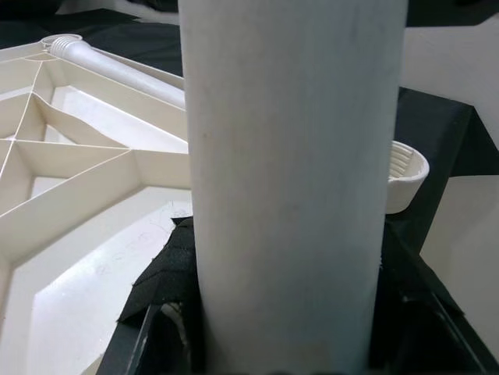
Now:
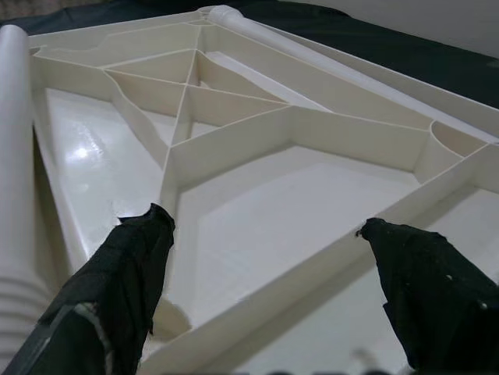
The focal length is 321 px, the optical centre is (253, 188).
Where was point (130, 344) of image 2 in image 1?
on the gripper
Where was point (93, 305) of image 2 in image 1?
on the gripper
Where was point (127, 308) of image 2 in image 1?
on the gripper
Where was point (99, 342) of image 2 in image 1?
on the gripper
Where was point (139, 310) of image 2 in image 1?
on the gripper
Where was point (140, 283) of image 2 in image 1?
on the gripper
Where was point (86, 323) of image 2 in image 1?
on the gripper
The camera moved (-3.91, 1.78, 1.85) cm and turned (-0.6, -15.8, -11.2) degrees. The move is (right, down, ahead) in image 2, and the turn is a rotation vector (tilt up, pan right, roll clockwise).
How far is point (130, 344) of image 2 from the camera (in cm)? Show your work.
In image 1: it moves with the camera, so can't triangulate
Depth ≈ 7.1 cm
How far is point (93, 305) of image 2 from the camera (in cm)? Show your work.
In image 1: it moves with the camera, so can't triangulate
Depth ≈ 5.8 cm
